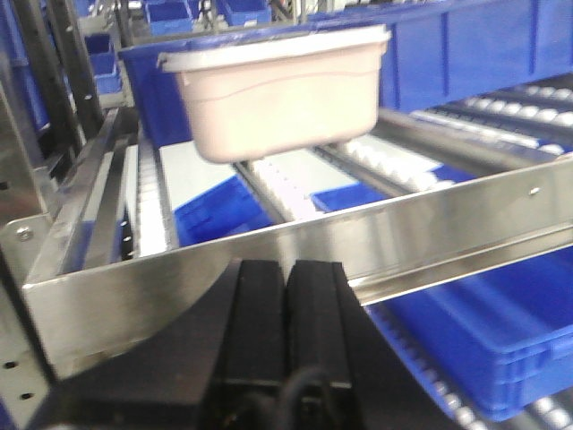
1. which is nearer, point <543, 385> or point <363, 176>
point <363, 176>
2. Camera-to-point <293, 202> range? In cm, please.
51.5
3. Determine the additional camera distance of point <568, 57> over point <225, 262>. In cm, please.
51.7
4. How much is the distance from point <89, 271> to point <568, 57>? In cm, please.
95.5
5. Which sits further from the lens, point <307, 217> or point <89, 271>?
point <307, 217>
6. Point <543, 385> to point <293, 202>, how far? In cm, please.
59.4
